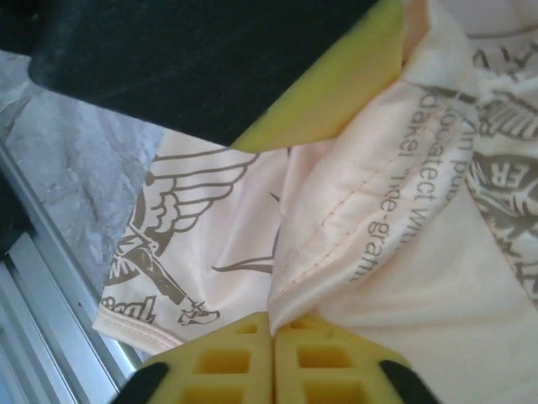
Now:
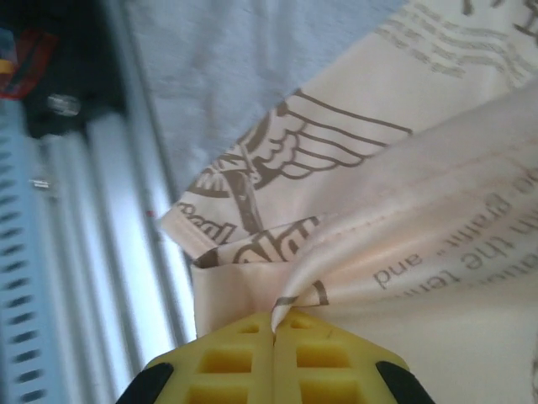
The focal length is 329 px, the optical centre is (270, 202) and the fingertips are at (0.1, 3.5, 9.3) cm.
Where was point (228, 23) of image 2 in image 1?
[79, 121]
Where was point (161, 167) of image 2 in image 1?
[76, 269]
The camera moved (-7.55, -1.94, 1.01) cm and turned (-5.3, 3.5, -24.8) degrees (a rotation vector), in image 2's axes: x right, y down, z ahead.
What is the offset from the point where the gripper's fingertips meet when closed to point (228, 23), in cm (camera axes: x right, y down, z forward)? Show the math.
Match in image 1: (79, 121)
Lens distortion: small
With the camera's turn undone = (79, 121) rotated by (5.3, -3.5, 24.8) degrees = (107, 2)
Parallax in x = 107 - 228 = -121 px
Pixels from centre = 107 - 270 = -163 px
Depth = (focal length * move right - pixels from centre * move ahead) / parallax = (329 * (-7.55) - (-163) * 1.01) / (-121) = (-2483.95 - (-164.63)) / (-121) = -2319.32 / (-121) = 19.2 cm
Right of the camera = (x - centre x) * depth / focal length = (228 - 270) * 19.2 / 329 = -2.5 cm
Down from the camera = (y - centre y) * depth / focal length = (23 - 202) * 19.2 / 329 = -10.4 cm
Offset = (right, down, depth) - fingertips = (-2.5, -10.4, 19.2) - (0.1, 3.5, 9.3) = (-2.6, -13.9, 9.9) cm
Between the fingers? no
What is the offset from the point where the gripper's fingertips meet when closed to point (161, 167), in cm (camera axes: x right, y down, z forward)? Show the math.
Match in image 1: (76, 269)
Lens distortion: small
With the camera's turn undone = (76, 269) rotated by (5.3, -3.5, 24.8) degrees = (45, 146)
Parallax in x = 45 - 161 = -116 px
Pixels from centre = 45 - 270 = -225 px
Depth = (focal length * move right - pixels from centre * move ahead) / parallax = (329 * (-7.55) - (-225) * 1.01) / (-116) = (-2483.95 - (-227.25)) / (-116) = -2256.7 / (-116) = 19.5 cm
Right of the camera = (x - centre x) * depth / focal length = (161 - 270) * 19.5 / 329 = -6.5 cm
Down from the camera = (y - centre y) * depth / focal length = (167 - 202) * 19.5 / 329 = -2.1 cm
Offset = (right, down, depth) - fingertips = (-6.5, -2.1, 19.5) - (0.1, 3.5, 9.3) = (-6.6, -5.6, 10.2) cm
Between the fingers? no
